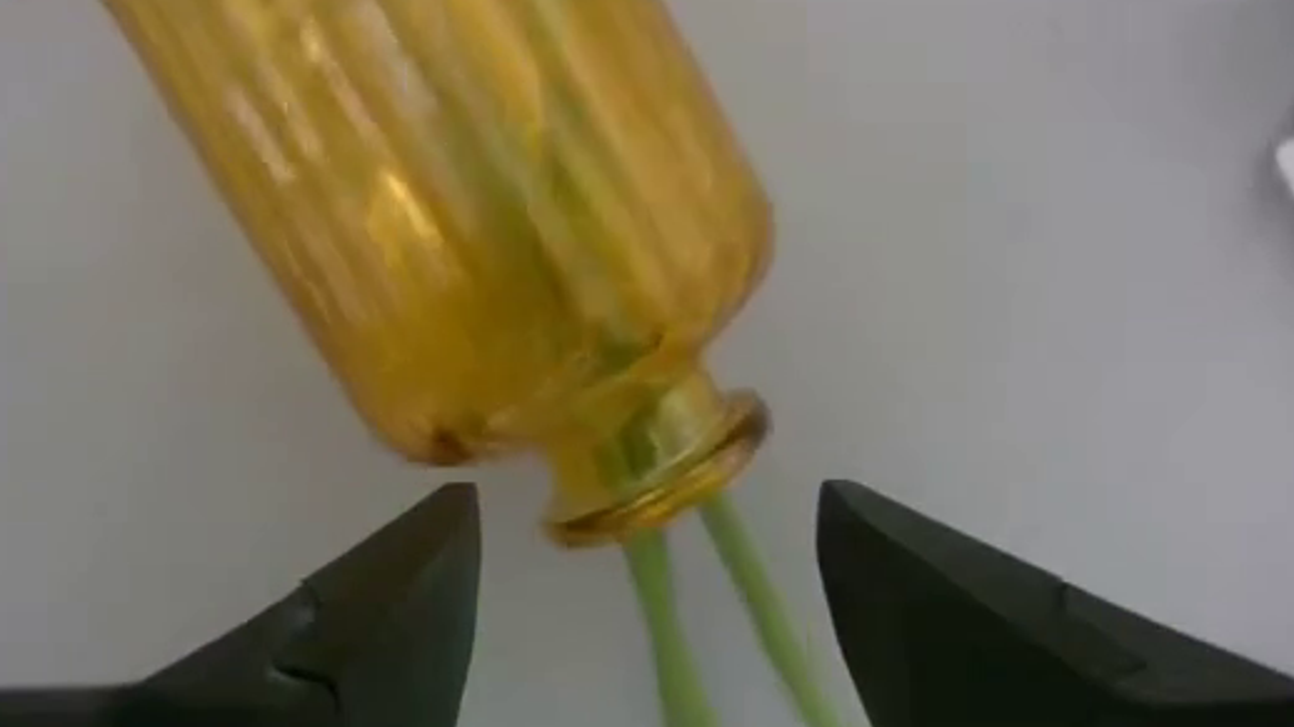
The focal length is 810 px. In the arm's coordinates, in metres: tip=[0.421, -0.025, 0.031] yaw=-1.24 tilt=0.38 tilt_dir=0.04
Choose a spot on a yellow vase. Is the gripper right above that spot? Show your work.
Yellow vase: pixel (430, 81)
Going straight down, the gripper lands at: (649, 513)
Offset right in the image ≈ -0.029 m
Offset up in the image ≈ 0.054 m
Image right, in the arm's axes = (cos(yaw), sin(yaw)) = (cos(-1.24), sin(-1.24)) = (0.325, -0.946)
Image up, in the arm's axes = (-sin(yaw), cos(yaw)) = (0.946, 0.325)
Move = offset right * image right + offset up * image up = -0.029 * (0.325, -0.946) + 0.054 * (0.946, 0.325) = (0.042, 0.045) m
New position = tip + move = (0.421, -0.025) + (0.042, 0.045) = (0.463, 0.020) m
Length of the move = sqrt(0.042^2 + 0.045^2) = 0.062 m
Lined up (within 0.02 m)? 0.062 >= 0.02, so no
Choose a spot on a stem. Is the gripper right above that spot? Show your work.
Stem: pixel (748, 570)
Going straight down, the gripper lands at: (649, 513)
Offset right in the image ≈ 0.025 m
Offset up in the image ≈ -0.016 m
Image right, in the arm's axes = (cos(yaw), sin(yaw)) = (cos(-1.24), sin(-1.24)) = (0.325, -0.946)
Image up, in the arm's axes = (-sin(yaw), cos(yaw)) = (0.946, 0.325)
Move = offset right * image right + offset up * image up = 0.025 * (0.325, -0.946) + (-0.016) * (0.946, 0.325) = (-0.007, -0.029) m
New position = tip + move = (0.421, -0.025) + (-0.007, -0.029) = (0.414, -0.054) m
Length of the move = sqrt((-0.007)^2 + (-0.029)^2) = 0.030 m
Lined up (within 0.02 m)? 0.030 >= 0.02, so no
